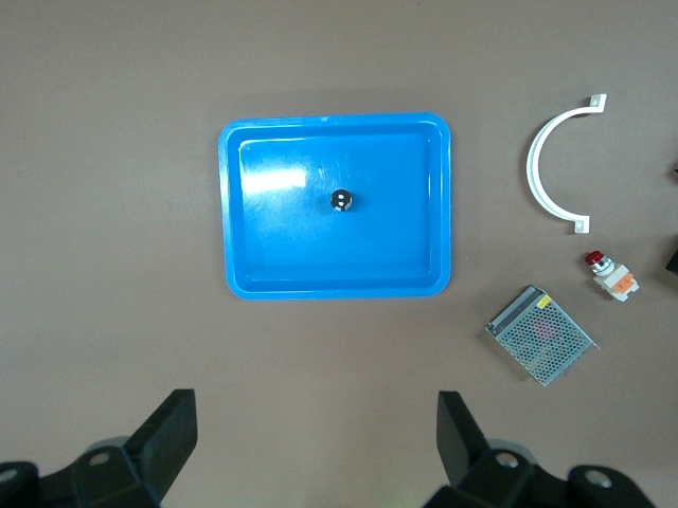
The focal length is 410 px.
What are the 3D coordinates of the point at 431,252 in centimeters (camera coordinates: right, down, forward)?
(13.3, -0.9, 61.4)

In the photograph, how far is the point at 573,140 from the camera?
0.596 meters

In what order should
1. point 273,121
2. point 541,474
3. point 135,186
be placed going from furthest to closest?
point 135,186
point 273,121
point 541,474

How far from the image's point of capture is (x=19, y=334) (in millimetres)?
652

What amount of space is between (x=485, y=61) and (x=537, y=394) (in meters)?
0.508

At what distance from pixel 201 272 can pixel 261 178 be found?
0.564 ft

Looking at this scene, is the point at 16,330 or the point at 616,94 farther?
the point at 16,330

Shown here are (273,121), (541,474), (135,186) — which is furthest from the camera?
(135,186)

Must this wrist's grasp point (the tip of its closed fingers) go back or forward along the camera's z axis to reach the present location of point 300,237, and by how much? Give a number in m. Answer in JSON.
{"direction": "forward", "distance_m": 0.458}

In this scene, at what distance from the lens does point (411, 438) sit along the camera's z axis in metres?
0.650

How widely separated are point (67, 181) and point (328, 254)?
1.369 ft

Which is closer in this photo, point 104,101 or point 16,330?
point 104,101

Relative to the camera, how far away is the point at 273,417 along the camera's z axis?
65.4 cm

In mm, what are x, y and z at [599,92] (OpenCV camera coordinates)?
(371, -240, 588)

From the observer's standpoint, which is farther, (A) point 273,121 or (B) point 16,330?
(B) point 16,330

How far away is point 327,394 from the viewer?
64.7cm

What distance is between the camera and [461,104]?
596mm

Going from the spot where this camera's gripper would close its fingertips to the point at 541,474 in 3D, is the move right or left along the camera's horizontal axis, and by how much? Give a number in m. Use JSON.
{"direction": "right", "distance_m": 0.062}

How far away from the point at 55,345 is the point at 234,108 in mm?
473

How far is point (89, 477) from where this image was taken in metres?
0.096

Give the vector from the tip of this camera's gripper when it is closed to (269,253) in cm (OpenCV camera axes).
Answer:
(-10.0, -7.0, 46.2)

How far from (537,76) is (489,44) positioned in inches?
3.26

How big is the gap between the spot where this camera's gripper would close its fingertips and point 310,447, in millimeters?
550

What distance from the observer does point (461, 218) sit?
613 mm

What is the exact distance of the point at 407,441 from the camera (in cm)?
65.1

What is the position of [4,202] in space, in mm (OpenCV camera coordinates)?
(-523, -87, 631)

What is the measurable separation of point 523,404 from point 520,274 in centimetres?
20.6
